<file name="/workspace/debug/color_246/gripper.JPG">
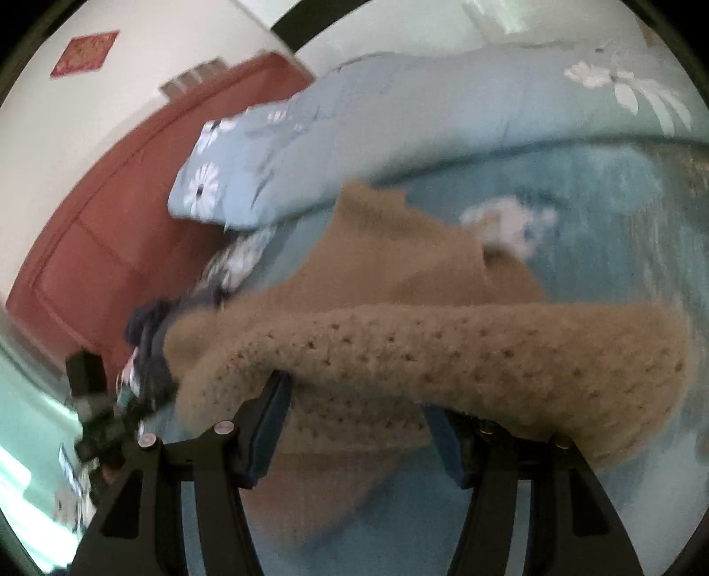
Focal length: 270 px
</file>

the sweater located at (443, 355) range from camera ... 8.1 centimetres
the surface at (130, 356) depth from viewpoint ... 63.6 centimetres
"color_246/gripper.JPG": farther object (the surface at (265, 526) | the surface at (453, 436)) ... the surface at (265, 526)
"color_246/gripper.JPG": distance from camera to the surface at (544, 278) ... 15.2 centimetres
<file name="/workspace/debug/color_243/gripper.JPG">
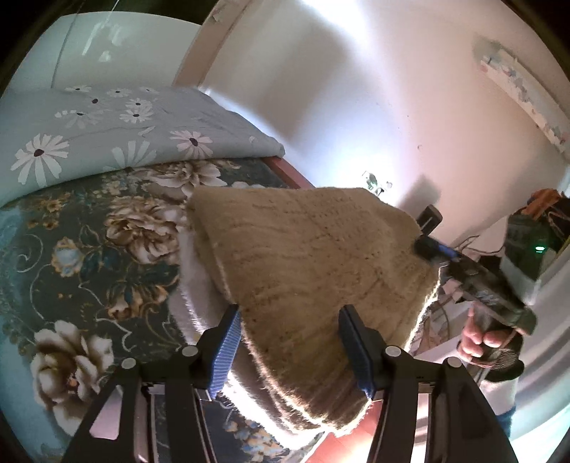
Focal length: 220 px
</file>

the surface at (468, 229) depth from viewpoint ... 124.9 centimetres
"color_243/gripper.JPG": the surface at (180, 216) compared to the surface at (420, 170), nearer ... the surface at (180, 216)
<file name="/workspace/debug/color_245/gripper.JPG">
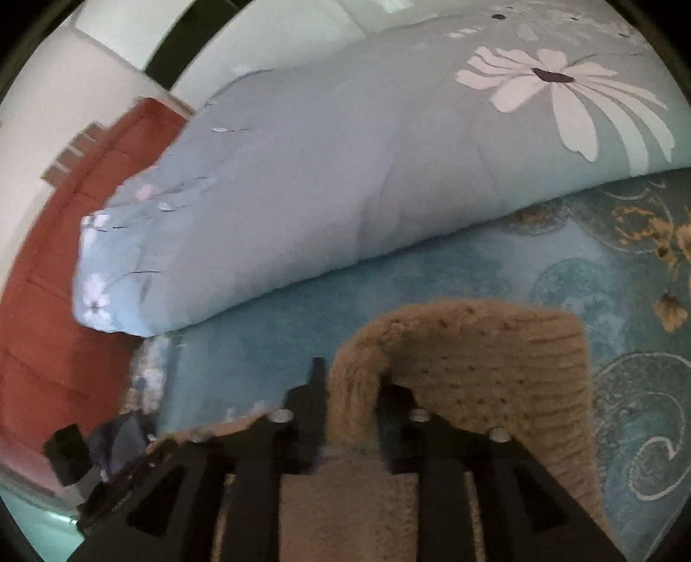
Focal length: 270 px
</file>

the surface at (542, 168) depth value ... 11.7 centimetres
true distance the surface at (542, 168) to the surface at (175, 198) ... 68.5 centimetres
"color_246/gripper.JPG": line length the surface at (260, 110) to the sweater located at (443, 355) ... 93.8 centimetres
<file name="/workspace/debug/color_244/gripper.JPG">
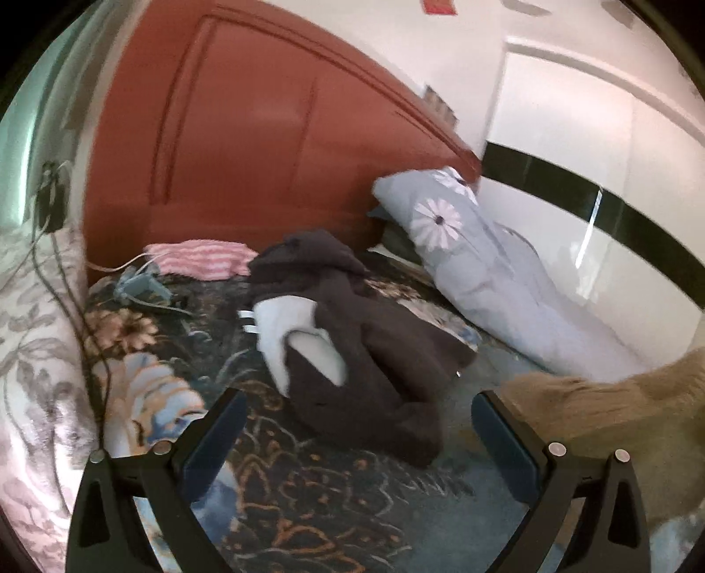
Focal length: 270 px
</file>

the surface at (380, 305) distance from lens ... 36.7 centimetres
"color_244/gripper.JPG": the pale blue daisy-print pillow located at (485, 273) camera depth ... 61.1 centimetres
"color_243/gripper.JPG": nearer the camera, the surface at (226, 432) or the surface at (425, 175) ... the surface at (226, 432)
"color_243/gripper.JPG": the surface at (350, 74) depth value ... 139.1 centimetres
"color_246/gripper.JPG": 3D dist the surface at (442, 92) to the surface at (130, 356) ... 104.9 centimetres
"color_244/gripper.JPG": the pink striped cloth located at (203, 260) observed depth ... 39.0 centimetres
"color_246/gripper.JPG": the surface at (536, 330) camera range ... 7.0 centimetres
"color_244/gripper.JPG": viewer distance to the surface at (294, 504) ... 16.0 centimetres
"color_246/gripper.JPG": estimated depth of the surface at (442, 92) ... 36.2 centimetres
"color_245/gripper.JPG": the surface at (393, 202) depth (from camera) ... 17.4 centimetres
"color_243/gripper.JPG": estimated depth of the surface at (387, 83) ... 125.7 centimetres
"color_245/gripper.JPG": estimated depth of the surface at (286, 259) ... 23.8 centimetres
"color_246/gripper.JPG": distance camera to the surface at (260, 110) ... 67.9 centimetres
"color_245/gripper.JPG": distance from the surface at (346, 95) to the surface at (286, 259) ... 26.7 centimetres
